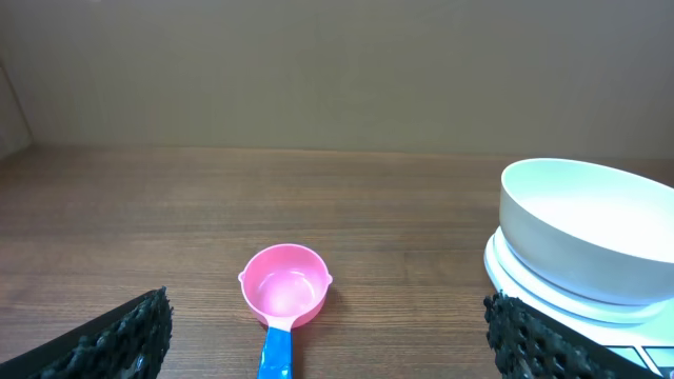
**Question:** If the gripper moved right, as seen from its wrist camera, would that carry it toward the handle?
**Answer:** no

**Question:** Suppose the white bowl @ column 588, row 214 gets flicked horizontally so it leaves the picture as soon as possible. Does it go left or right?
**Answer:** right

